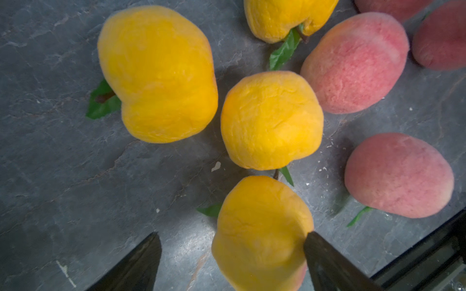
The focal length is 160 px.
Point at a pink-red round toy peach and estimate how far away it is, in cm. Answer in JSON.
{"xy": [398, 174], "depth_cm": 13.7}
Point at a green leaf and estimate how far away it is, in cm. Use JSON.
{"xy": [356, 217], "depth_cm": 18.8}
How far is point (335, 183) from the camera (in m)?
0.190
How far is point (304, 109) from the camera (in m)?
0.102
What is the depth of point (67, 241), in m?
0.133
